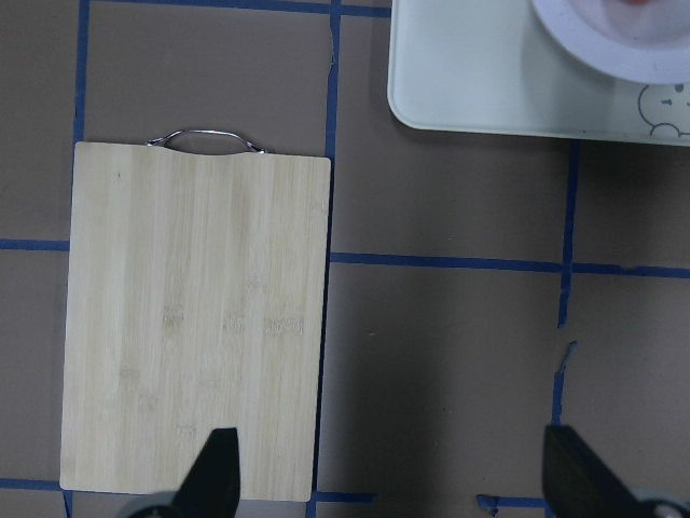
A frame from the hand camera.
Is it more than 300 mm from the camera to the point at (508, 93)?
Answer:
Yes
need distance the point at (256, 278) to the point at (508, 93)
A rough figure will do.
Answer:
~300 mm
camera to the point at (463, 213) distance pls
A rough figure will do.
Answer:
~488 mm
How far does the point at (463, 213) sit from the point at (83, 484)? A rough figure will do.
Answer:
~448 mm
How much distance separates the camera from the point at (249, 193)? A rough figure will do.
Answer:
~467 mm
